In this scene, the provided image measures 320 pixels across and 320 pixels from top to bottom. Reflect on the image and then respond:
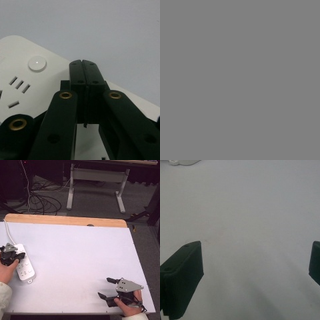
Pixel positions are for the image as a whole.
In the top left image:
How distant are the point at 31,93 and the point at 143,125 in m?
0.076

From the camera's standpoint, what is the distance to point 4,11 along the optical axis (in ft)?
0.633

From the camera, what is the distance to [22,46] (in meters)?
0.124

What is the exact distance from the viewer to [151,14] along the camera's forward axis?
0.206 m

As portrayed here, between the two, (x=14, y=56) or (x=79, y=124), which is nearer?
(x=79, y=124)

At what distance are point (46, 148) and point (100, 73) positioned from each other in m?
0.059

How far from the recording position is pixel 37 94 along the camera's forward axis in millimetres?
104

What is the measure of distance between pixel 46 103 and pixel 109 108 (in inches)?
1.94

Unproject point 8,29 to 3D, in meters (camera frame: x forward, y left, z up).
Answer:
(0.178, 0.091, 0.064)

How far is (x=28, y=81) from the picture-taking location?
108mm

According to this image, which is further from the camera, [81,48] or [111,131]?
[81,48]

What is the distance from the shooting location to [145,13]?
0.207 meters

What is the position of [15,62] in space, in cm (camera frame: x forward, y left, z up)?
(11.5, 5.3, 1.4)

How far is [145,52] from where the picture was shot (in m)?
0.173

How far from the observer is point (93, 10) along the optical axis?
204 mm

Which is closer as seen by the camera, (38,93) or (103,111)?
(103,111)

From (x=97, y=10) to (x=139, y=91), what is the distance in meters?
0.126
